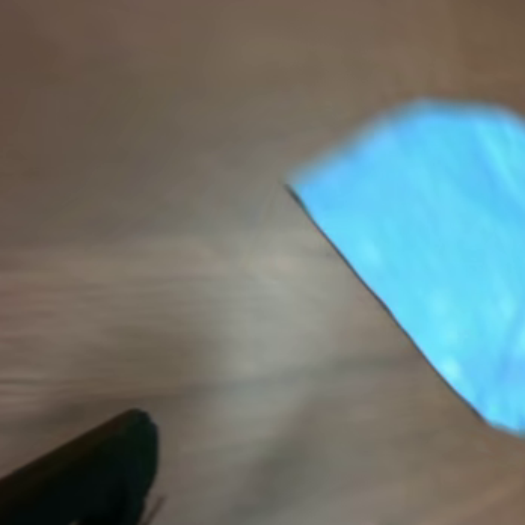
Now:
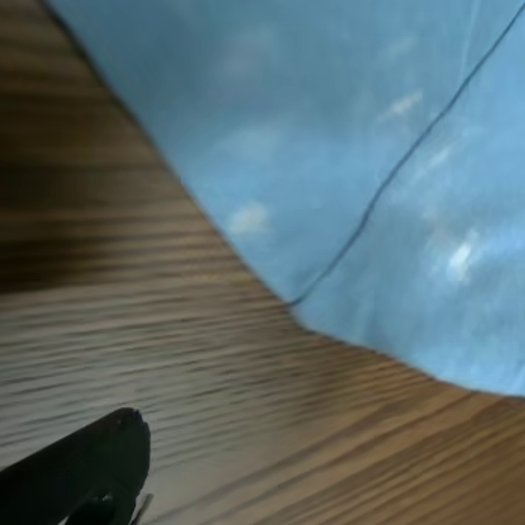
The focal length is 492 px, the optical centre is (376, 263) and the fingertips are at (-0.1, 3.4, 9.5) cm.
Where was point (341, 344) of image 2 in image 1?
[507, 435]
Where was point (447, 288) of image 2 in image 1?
out of view
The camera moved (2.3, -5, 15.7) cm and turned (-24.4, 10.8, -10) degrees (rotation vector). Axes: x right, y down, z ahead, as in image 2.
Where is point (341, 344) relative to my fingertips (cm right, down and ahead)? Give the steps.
Match in image 1: (507, 435)
Lens distortion: small
Corrected for the turn = (507, 435) rotated by (24.4, -10.8, 10) degrees = (395, 228)
Shift in y = 228 - 344 = -116 px
Pixels from centre = 228 - 263 = -35 px
Depth = (focal length * move down - pixels from centre * move ahead) / shift = (492 * (-5) - (-35) * 15.7) / (-116) = (-2460 - (-549.5)) / (-116) = -1910.5 / (-116) = 16.5 cm
Right of the camera = (x - centre x) * depth / focal length = (341 - 376) * 16.5 / 492 = -1.2 cm
Down from the camera = (y - centre y) * depth / focal length = (344 - 263) * 16.5 / 492 = 2.7 cm
Offset = (right, down, depth) - fingertips = (-1.2, 2.7, 16.5) - (-0.1, 3.4, 9.5) = (-1.1, -0.7, 7.0) cm
Between the fingers? no
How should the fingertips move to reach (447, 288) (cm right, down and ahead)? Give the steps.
Match in image 1: out of view, so can't triangulate
Estimated depth ≈ 17.8 cm
Right of the camera = (x - centre x) * depth / focal length = (447 - 376) * 17.8 / 492 = 2.6 cm
Down from the camera = (y - centre y) * depth / focal length = (288 - 263) * 17.8 / 492 = 0.9 cm
Offset = (right, down, depth) - fingertips = (2.6, 0.9, 17.8) - (-0.1, 3.4, 9.5) = (2.7, -2.5, 8.3) cm
Between the fingers? no
